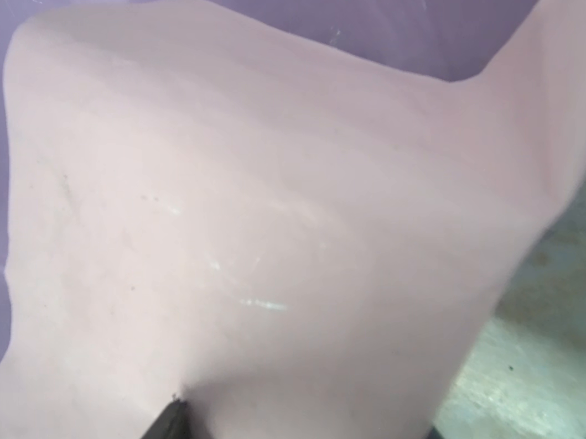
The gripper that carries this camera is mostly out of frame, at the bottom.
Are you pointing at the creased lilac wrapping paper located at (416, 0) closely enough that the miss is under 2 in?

Nope

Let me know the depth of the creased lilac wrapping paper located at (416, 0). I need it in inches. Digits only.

4.8

